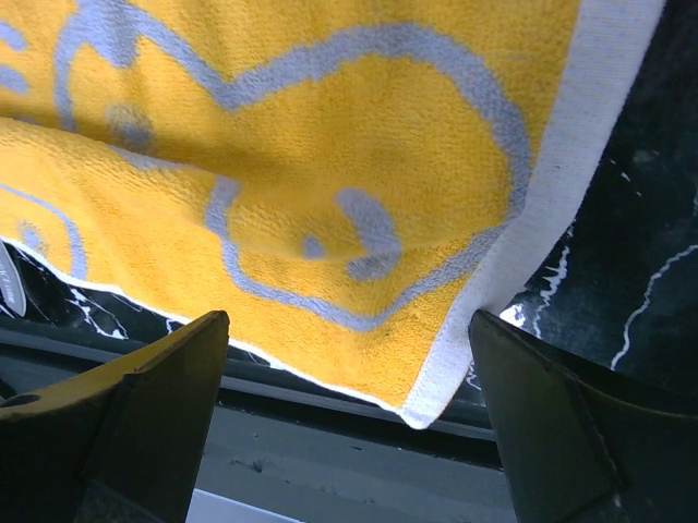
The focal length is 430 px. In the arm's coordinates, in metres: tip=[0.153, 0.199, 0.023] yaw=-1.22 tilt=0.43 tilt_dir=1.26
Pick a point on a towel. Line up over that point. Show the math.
Towel: at (347, 174)
Spot straight below the gripper: (355, 308)
Gap right in the picture ≈ -0.002 m
Gap up in the picture ≈ 0.051 m
Picture right, in the arm's axes = (cos(yaw), sin(yaw)) = (cos(-1.22), sin(-1.22)) = (0.344, -0.939)
Picture up, in the arm's axes = (-sin(yaw), cos(yaw)) = (0.939, 0.344)
Move = gap right × picture right + gap up × picture up = -0.002 × (0.344, -0.939) + 0.051 × (0.939, 0.344) = (0.047, 0.019) m
New position = tip + move = (0.153, 0.199) + (0.047, 0.019) = (0.200, 0.218) m
Distance to move = √(0.047² + 0.019²) = 0.051 m
Already lined up (within 0.02 m)? 0.051 ≥ 0.02, so no
